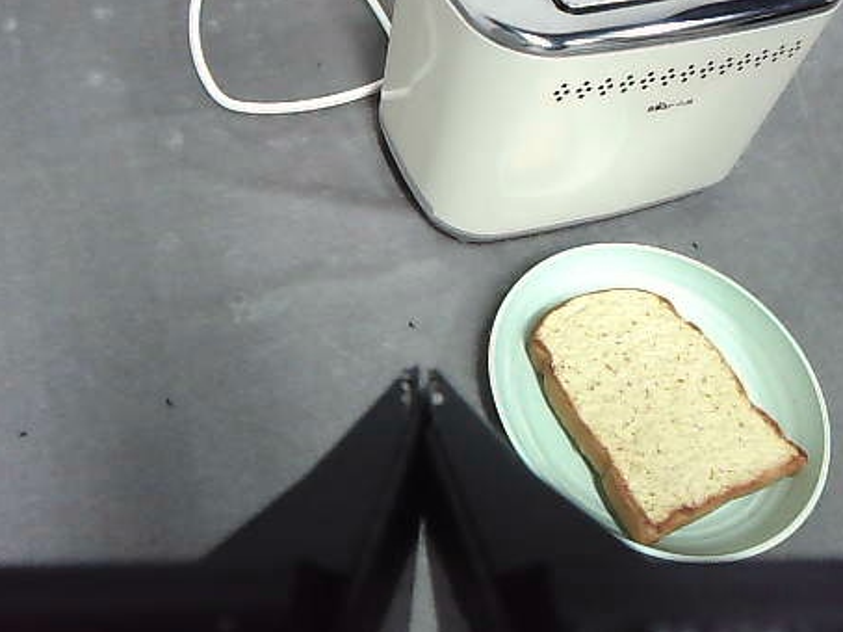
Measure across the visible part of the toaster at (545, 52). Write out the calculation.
Actual size ≈ 25.4 cm
Endpoints: (387, 63), (818, 34)
Apparent size = √((818 − 387)² + (63 − 34)²) = 432 px
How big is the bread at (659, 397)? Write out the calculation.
Actual size ≈ 14.0 cm
Endpoints: (598, 291), (721, 504)
Apparent size = √((721 − 598)² + (504 − 291)²) = 246 px
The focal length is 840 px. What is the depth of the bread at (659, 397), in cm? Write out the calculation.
Distance from the camera = focal length × actual size ÷ apparent size = 840 × 14.0 ÷ 246 = 47.8 cm
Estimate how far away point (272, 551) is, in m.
0.079
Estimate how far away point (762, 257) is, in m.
0.587
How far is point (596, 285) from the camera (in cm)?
53.1
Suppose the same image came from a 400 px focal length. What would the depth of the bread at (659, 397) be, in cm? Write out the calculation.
Distance from the camera = focal length × actual size ÷ apparent size = 400 × 14.0 ÷ 246 = 22.8 cm
